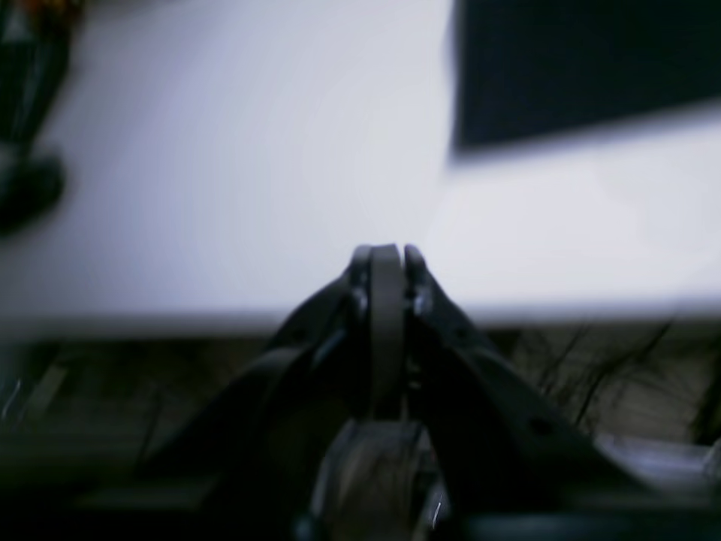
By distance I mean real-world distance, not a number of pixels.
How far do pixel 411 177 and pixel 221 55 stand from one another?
23.8 cm

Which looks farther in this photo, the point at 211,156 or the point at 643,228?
the point at 211,156

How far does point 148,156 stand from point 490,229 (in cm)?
30.7

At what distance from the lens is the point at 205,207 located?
0.318 metres

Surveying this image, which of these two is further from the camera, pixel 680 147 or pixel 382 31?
pixel 382 31

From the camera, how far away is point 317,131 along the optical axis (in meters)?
0.289

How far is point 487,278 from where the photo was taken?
0.215m

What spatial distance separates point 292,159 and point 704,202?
24.1 centimetres

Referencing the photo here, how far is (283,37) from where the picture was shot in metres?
0.336

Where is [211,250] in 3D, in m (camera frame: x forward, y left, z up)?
(0.303, 0.108, 0.015)

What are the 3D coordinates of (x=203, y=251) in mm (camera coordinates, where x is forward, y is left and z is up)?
(307, 114, 14)

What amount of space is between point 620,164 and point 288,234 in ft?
0.653

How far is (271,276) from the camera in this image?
0.275 meters

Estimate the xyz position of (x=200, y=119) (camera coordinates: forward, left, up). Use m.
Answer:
(0.352, 0.134, 0.127)

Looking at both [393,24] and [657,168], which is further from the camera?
[393,24]

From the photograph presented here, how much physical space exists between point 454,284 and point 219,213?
186 mm

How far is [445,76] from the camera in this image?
258mm

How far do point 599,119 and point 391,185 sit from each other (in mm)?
121

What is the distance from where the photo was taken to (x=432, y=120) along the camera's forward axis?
0.828 ft

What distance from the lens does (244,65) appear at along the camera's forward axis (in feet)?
1.143

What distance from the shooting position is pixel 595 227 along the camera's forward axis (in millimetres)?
200
